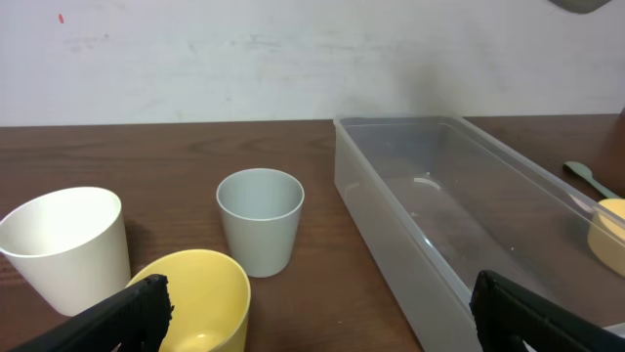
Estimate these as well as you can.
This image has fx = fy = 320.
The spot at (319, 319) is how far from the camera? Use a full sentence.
The spot at (319, 319) lies at roughly 0.276 m from the camera.
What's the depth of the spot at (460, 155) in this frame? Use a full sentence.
Seen from the camera, the spot at (460, 155) lies at a depth of 0.417 m.
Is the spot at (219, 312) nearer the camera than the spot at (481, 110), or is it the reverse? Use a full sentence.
Of the spot at (219, 312) and the spot at (481, 110), nearest the camera position is the spot at (219, 312).
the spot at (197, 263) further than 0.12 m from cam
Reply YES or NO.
YES
